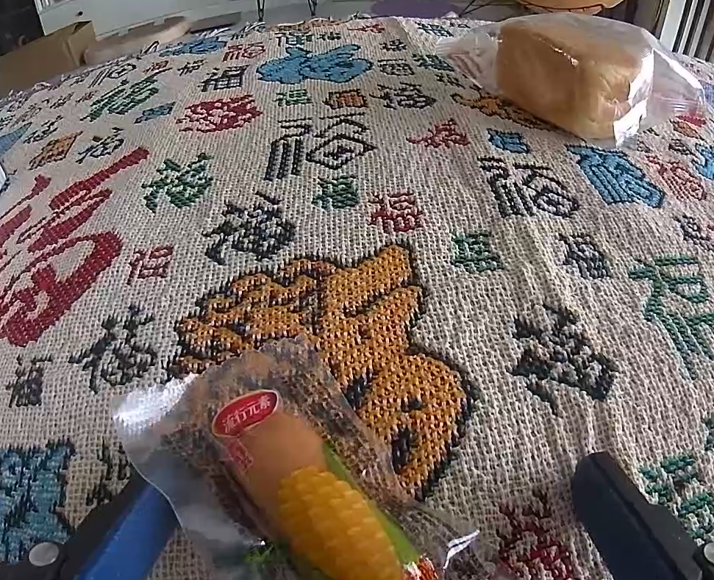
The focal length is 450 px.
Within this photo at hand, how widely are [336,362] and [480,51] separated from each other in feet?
0.655

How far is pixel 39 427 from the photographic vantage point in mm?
114

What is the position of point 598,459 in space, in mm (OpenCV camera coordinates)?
(56, 39, 89)

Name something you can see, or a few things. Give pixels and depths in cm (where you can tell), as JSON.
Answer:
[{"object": "transparent bag", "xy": [582, 75]}, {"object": "yellow corn-cob sausage snack", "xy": [314, 498], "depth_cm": 8.2}]

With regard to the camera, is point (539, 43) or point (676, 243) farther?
point (539, 43)

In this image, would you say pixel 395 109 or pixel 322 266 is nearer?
pixel 322 266

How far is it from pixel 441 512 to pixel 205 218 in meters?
0.137

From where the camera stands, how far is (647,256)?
0.497 feet

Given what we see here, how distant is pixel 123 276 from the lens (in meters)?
0.154

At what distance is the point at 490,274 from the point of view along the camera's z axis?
145 mm

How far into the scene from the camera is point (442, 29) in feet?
1.049

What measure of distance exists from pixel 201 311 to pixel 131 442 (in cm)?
4.9

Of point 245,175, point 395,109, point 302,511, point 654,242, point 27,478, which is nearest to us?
point 302,511

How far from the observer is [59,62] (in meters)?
1.827

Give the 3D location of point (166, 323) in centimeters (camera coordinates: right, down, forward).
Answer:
(-6.2, 1.0, 13.8)

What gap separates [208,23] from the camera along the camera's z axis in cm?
201.7

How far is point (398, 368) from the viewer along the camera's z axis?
12.6 cm

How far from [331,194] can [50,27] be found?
116.63 inches
